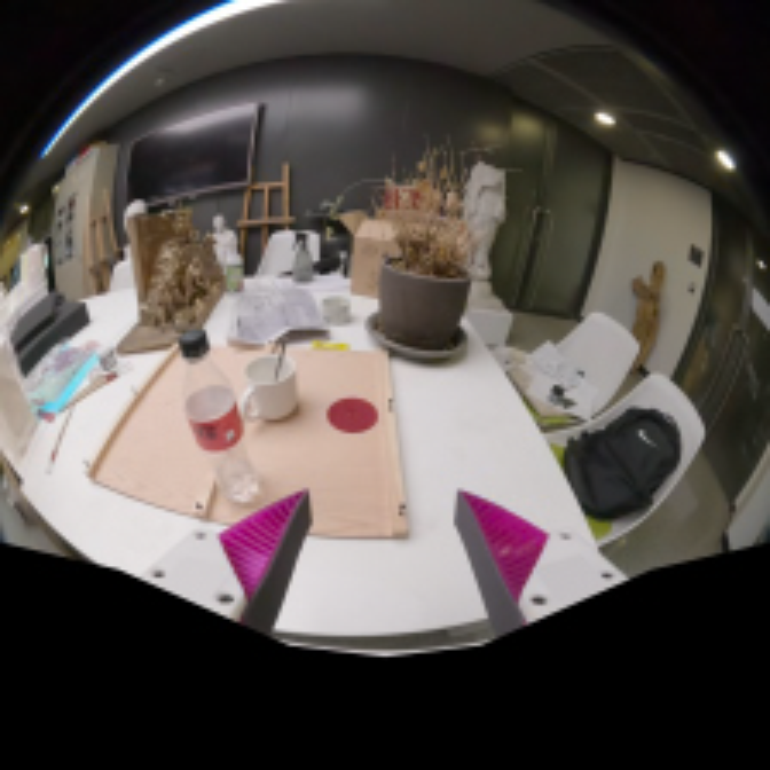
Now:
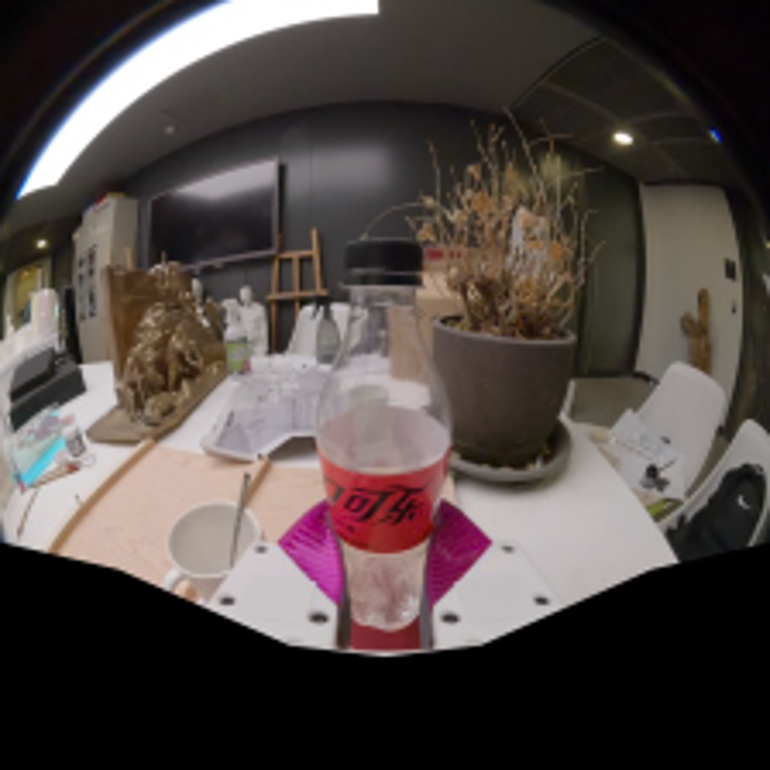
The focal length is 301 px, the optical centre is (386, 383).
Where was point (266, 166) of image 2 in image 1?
[246, 108]
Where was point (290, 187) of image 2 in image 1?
[267, 125]
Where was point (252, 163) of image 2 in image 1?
[232, 105]
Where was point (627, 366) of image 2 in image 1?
[573, 310]
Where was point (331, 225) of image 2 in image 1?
[302, 159]
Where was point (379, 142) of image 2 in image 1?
[357, 89]
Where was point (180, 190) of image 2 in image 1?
[160, 132]
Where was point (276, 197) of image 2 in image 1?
[253, 135]
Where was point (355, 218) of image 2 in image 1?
[325, 154]
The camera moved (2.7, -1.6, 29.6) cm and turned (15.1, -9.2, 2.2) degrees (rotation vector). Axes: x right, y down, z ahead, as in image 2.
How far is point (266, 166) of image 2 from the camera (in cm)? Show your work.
Match in image 1: (246, 108)
Lens distortion: too large to triangulate
Depth ≈ 186.0 cm
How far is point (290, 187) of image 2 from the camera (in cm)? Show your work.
Match in image 1: (267, 125)
Lens distortion: too large to triangulate
Depth ≈ 202.5 cm
